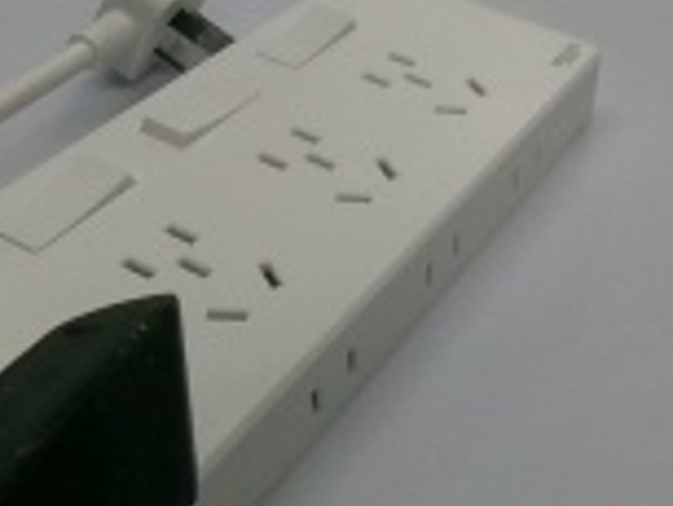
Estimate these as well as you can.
Operator: Work out how far the point at (340, 160) is from the camera's viewpoint. Tell me briefly.
Robot: Around 229mm.
Operator: Work out how far the point at (54, 165) is from the camera's viewpoint. Tell me briefly.
Robot: Around 229mm.
Operator: Work out how far the point at (472, 341) is from the camera's viewpoint. Tell me briefly.
Robot: Around 218mm.
Operator: Work out how far the point at (371, 495) is from the camera's viewpoint. Tell me briefly.
Robot: Around 188mm.
Operator: Work out how far the point at (508, 77) is from the camera's viewpoint. Tell me briefly.
Robot: Around 258mm.
Operator: Work out how far the point at (173, 204) is from the camera's viewpoint. Tell me briefly.
Robot: Around 217mm.
Operator: the depth at the point at (565, 191)? Tell me briefly.
Robot: Depth: 260mm.
Operator: Find the distance between the point at (508, 77) and the point at (340, 160). Tell me briefly.
Robot: ~60mm
